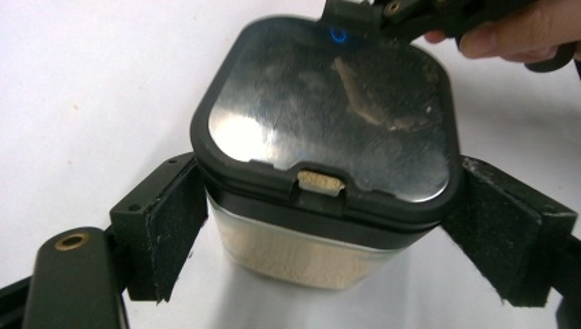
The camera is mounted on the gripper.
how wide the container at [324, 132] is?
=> ~2.9 inches.
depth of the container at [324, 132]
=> ~3.5 inches.
